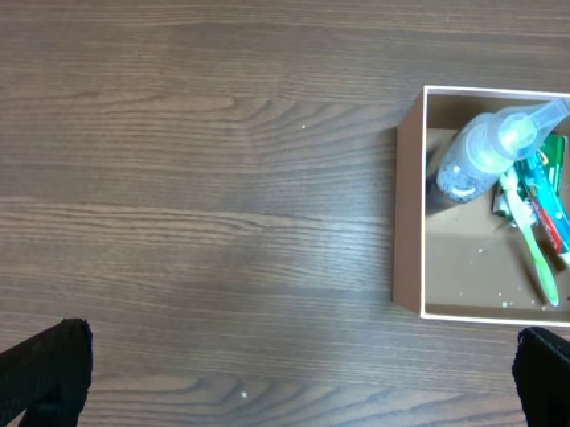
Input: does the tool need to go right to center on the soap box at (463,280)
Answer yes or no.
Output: yes
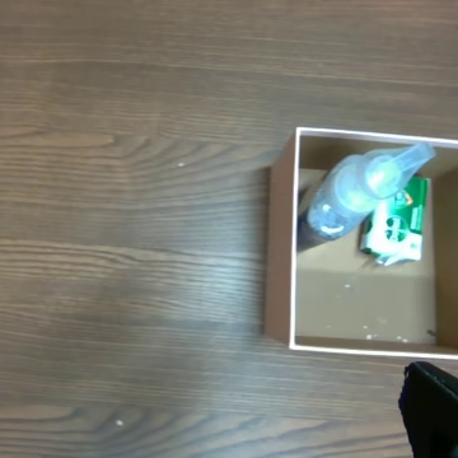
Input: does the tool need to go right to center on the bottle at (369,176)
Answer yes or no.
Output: yes
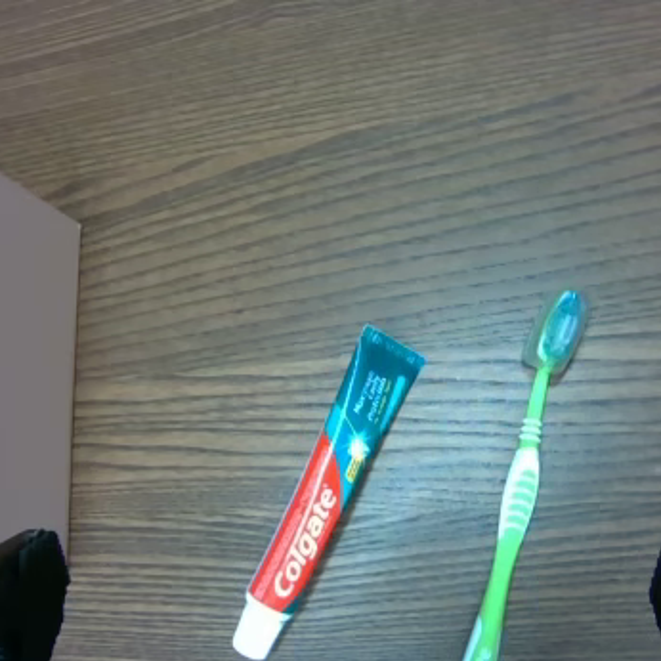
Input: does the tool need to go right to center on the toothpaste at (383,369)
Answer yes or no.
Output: yes
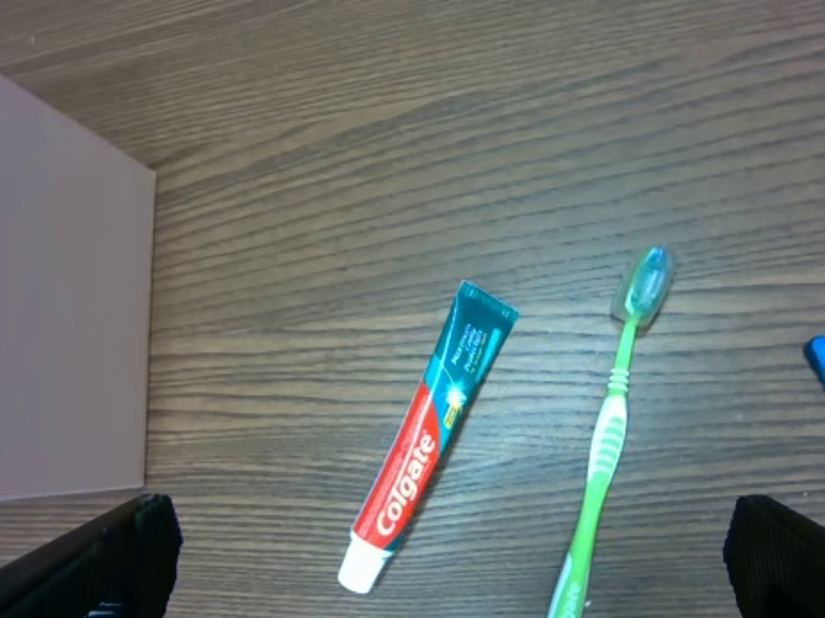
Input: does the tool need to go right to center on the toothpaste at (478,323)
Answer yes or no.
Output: yes
